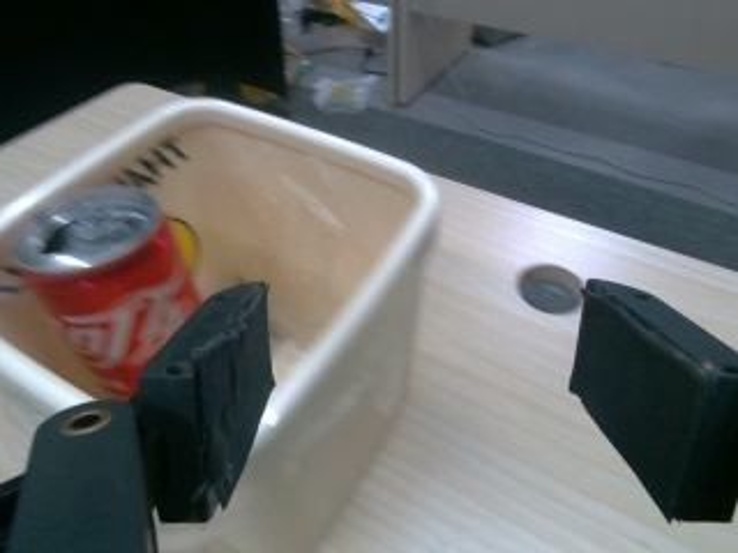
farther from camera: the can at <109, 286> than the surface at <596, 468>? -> no
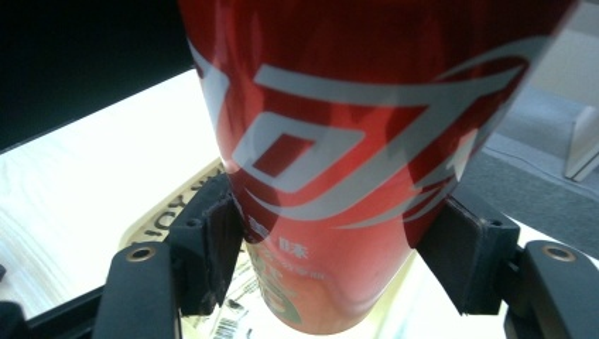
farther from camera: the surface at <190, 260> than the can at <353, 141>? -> yes
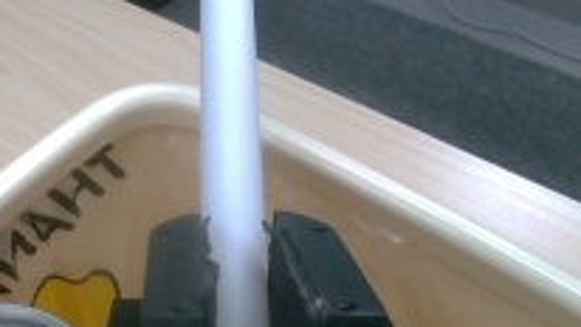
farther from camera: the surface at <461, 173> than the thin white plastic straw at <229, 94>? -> yes
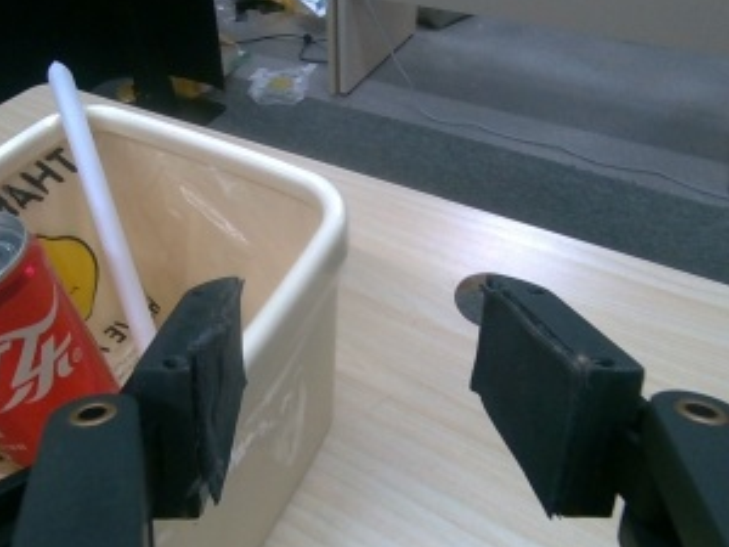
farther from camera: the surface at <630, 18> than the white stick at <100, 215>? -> yes
